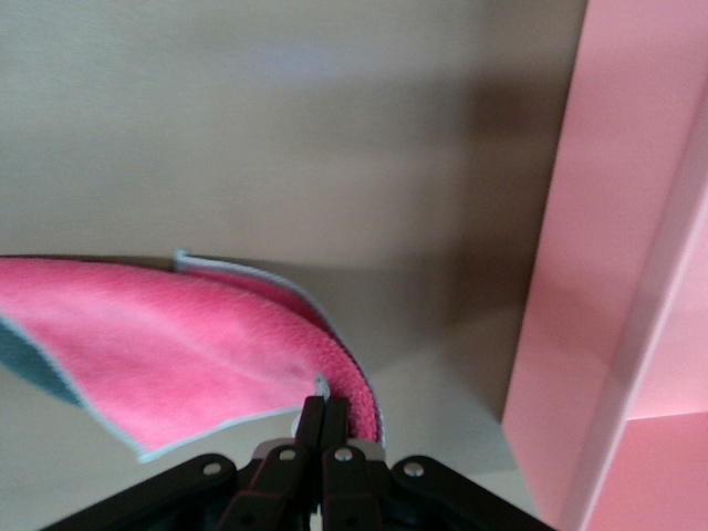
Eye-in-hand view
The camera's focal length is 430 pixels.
- the surface at (165,84) → the surface at (563,34) length (centimetres): 19.0
- bin (x, y): (620,254)
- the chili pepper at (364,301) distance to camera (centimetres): Not visible.
- the cloth at (189,349) depth value (centimetres): 23.4
- the surface at (328,178) camera distance (centimetres): 22.2
